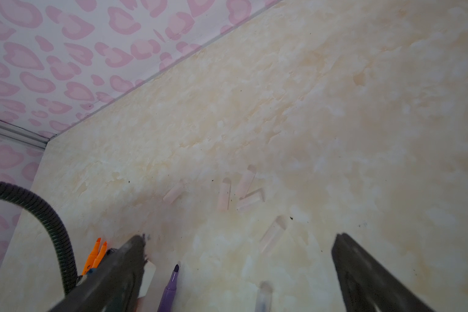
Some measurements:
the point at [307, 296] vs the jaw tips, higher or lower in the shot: lower
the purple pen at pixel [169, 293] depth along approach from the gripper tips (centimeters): 9
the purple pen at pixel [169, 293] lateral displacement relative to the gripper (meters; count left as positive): 0.09
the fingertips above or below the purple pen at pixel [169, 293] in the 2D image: above
